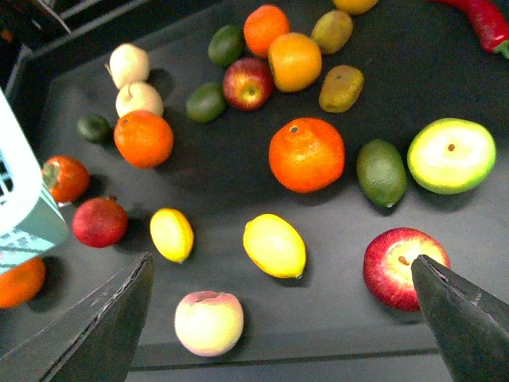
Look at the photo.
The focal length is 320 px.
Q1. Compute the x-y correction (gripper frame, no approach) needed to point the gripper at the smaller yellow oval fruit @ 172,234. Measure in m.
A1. You'd move 0.125 m left and 0.201 m down.

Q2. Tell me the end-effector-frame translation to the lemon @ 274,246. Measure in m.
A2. In the gripper's own frame, the offset from the fingertips to the lemon @ 274,246 is 0.015 m right, 0.171 m down and 0.219 m forward.

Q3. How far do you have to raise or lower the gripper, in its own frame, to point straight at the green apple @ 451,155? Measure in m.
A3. You'd move 0.056 m down.

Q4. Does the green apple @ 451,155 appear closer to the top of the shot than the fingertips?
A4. Yes.

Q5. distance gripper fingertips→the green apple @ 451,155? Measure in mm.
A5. 300 mm in a straight line.

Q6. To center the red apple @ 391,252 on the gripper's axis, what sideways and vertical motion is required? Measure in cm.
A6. The gripper should go 12.8 cm right and 13.8 cm down.

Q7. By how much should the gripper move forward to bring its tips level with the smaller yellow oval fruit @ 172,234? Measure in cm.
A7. About 28.1 cm.

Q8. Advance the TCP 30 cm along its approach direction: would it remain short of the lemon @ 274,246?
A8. no

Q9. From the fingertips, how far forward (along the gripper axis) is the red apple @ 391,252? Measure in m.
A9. 0.168 m.

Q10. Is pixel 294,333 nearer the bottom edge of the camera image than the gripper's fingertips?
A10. Yes.

